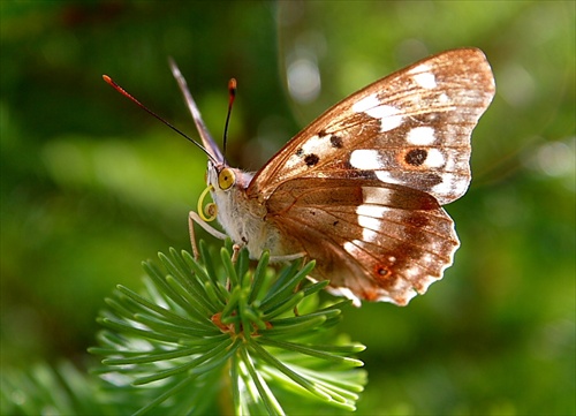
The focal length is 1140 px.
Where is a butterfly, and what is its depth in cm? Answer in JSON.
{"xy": [362, 180], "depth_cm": 15.3}
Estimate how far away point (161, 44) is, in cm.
17.9
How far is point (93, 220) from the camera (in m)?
0.191
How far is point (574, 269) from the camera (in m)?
0.193
